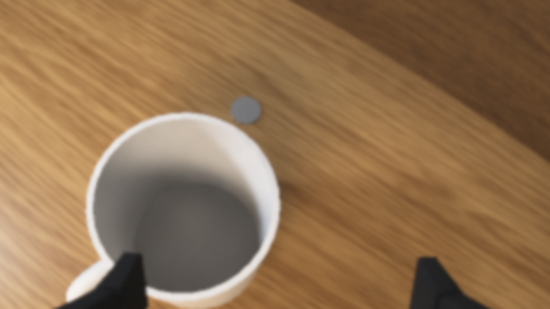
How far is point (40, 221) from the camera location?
29.4 centimetres

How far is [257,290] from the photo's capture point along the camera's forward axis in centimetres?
29.4

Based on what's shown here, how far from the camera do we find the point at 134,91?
34.0cm

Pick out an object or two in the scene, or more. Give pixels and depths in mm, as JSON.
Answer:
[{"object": "coin", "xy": [245, 111], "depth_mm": 340}, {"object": "mug", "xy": [183, 208], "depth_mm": 305}]

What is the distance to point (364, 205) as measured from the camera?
324 mm

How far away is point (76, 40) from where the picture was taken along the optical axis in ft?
1.16

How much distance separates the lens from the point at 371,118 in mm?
351

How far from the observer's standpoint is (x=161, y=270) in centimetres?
28.8

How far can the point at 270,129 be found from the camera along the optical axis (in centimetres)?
33.9
